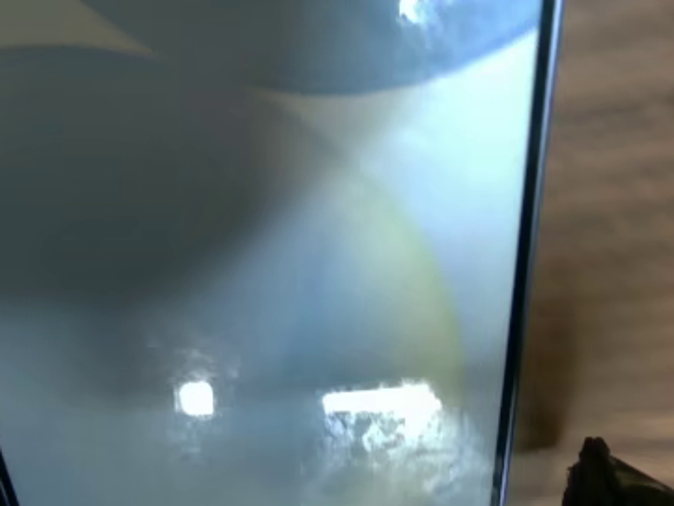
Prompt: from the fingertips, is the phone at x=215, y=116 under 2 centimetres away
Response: Nope

